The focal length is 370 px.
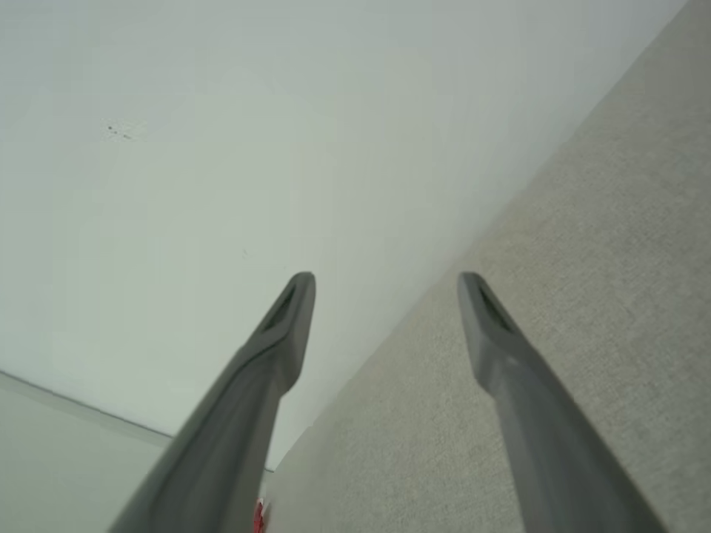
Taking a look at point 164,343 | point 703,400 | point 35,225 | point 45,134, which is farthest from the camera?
point 164,343

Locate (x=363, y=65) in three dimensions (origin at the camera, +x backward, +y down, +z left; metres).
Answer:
(-0.498, -0.281, -0.011)

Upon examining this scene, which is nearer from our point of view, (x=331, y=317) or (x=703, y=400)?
(x=703, y=400)

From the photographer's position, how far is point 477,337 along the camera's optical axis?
0.270 feet

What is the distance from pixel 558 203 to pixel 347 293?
45.4 cm

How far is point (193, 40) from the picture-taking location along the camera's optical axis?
19.91 inches

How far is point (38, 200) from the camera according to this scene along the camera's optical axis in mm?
665

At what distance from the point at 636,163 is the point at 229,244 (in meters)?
0.61

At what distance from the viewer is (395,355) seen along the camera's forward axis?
44.5 cm

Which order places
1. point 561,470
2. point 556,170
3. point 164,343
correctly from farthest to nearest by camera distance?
point 164,343 → point 556,170 → point 561,470

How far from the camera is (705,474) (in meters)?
0.13

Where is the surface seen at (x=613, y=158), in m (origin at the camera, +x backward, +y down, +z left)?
(-0.267, -0.086, -0.204)

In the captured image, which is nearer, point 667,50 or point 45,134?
point 667,50

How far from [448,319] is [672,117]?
0.25 meters

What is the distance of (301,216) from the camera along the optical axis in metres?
0.63

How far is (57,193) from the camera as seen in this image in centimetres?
65.5

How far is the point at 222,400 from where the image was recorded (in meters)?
0.07

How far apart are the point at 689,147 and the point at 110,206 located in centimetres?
78.5

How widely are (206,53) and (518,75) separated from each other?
43.9 cm

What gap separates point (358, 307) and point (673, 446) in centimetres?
58.5

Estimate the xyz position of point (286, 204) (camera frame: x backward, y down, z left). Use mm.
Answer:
(-618, -105, 115)

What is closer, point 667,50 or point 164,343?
point 667,50

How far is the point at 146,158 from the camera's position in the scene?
1.980 feet
